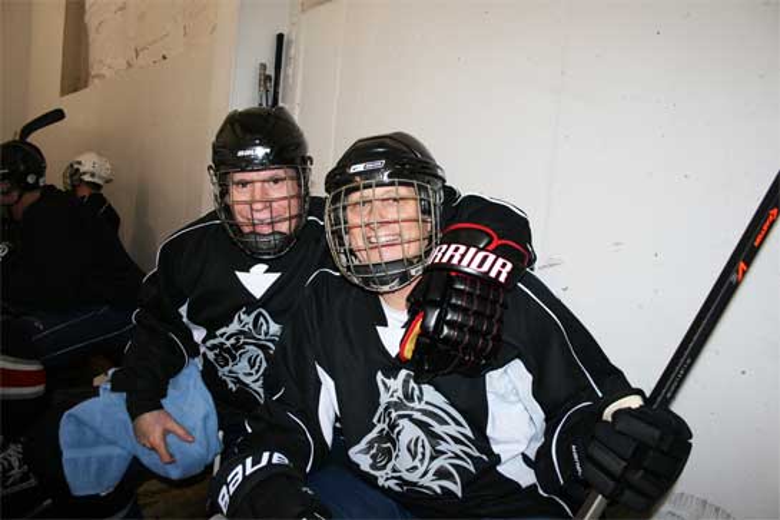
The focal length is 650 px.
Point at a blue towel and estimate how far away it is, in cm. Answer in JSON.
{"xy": [118, 443], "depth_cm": 148.6}
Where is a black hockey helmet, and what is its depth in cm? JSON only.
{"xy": [365, 179], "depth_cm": 113.2}
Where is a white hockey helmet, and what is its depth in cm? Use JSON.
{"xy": [88, 171], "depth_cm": 341.1}
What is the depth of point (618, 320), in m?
1.379
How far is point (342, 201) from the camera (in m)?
1.149
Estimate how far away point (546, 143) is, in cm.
148.6
